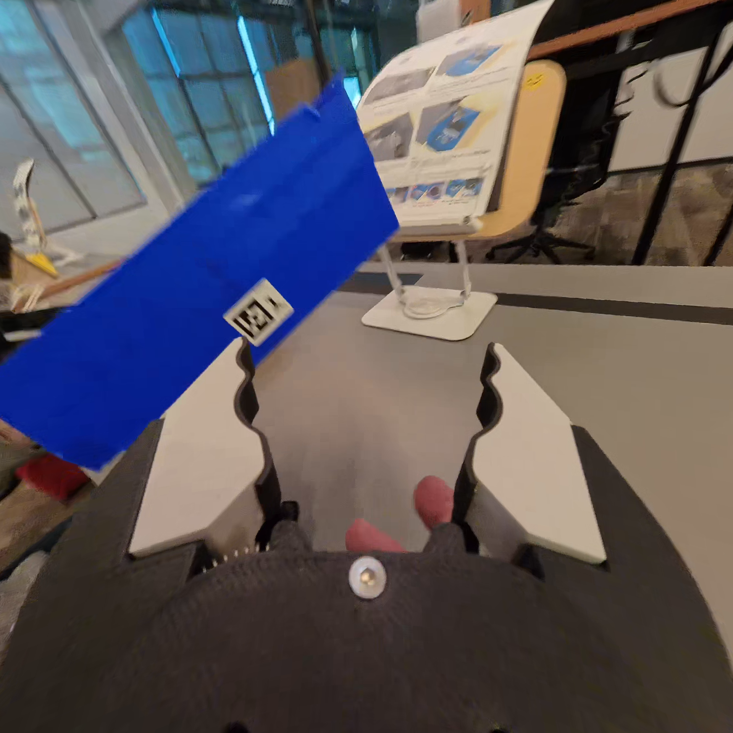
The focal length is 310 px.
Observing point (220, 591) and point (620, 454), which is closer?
point (220, 591)

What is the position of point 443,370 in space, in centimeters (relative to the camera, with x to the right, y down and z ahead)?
(11.4, 0.6, 45.4)

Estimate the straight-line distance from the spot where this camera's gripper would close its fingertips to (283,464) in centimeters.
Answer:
28.4

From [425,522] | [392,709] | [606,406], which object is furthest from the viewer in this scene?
[606,406]

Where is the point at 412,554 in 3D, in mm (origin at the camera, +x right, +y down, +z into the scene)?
(8, 32, 53)

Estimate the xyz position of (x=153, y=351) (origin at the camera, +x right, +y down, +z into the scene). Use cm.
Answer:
(-13.5, -1.0, 19.5)

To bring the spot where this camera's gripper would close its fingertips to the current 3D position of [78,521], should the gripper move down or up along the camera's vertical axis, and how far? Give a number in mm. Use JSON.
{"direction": "down", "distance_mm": 46}

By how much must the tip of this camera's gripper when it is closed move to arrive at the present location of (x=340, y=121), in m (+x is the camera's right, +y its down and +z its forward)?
(-0.017, -0.142, 0.045)

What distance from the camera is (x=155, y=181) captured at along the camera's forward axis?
175.88 inches

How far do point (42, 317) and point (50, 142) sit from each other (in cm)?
540.4

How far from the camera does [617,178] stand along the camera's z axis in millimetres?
3360

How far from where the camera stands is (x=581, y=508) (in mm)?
64

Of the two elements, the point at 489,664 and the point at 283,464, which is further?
the point at 283,464

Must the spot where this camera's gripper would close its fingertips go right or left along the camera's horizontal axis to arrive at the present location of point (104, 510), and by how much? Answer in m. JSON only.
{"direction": "left", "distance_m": 0.054}

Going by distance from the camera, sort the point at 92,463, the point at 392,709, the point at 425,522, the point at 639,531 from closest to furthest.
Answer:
the point at 392,709, the point at 639,531, the point at 92,463, the point at 425,522

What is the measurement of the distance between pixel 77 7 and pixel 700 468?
6.141 meters

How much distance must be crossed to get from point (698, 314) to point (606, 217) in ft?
9.487

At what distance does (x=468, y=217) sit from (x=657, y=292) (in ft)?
1.148

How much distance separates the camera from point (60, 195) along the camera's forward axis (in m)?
3.758

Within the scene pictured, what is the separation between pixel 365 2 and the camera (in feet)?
14.184

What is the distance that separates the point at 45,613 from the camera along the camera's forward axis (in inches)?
1.91

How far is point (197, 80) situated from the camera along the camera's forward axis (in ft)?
14.958

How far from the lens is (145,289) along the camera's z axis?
181mm

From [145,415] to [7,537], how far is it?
181.0cm

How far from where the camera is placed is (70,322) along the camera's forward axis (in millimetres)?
168

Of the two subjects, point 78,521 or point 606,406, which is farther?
point 606,406

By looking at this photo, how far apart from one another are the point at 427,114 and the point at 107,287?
20.75 inches
